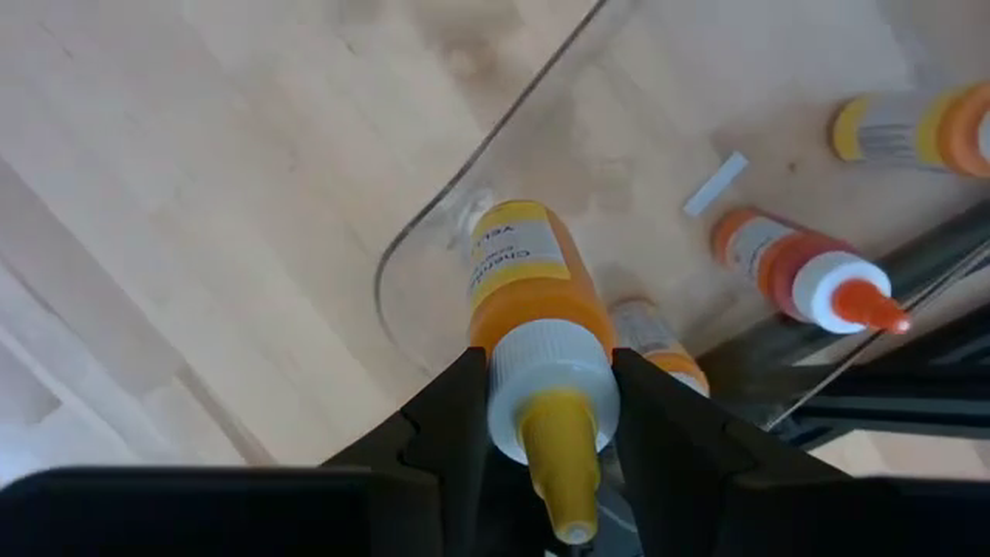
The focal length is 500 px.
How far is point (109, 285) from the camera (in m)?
0.300
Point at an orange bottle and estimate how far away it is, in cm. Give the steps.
Pixel: (823, 285)
Endpoints: (796, 318), (827, 237)
Size in the image = √((827 - 796)² + (318 - 237)²) = 87 px
Physical size ≈ 3.3 cm
Distance from the camera = focal length × physical size / size in the image = 500 × 3.3 / 87 = 19.0 cm
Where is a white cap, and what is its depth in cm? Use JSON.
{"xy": [548, 356], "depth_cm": 9.2}
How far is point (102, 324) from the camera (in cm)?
30.7
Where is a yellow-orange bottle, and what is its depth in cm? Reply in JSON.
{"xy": [542, 327], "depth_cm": 9.9}
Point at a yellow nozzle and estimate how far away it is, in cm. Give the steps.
Pixel: (554, 423)
Endpoints: (531, 476), (596, 460)
Size in the image = √((596 - 531)² + (476 - 460)²) = 67 px
Physical size ≈ 1.1 cm
Distance from the camera = focal length × physical size / size in the image = 500 × 1.1 / 67 = 8.2 cm
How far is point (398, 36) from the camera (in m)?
0.251
